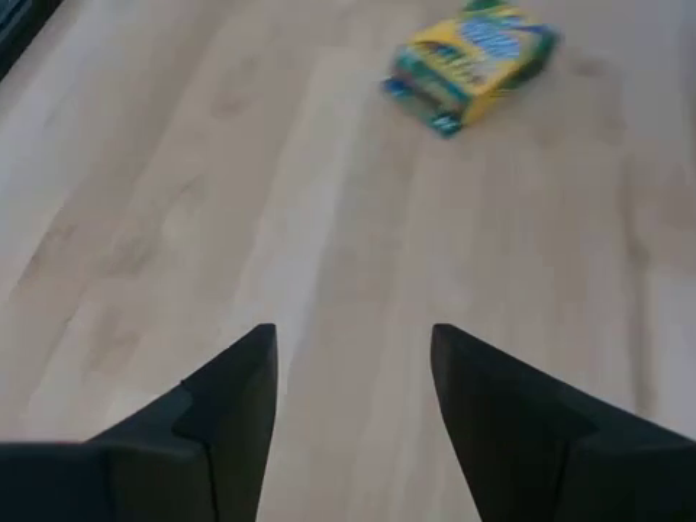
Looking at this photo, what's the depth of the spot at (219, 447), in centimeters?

6.3 cm

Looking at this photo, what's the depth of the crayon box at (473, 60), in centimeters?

34.7 cm

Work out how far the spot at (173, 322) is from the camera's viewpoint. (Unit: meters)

0.277 m

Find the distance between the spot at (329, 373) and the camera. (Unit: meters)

0.266 m

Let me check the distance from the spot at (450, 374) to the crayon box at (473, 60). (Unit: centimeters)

31.1 cm

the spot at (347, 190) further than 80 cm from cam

No

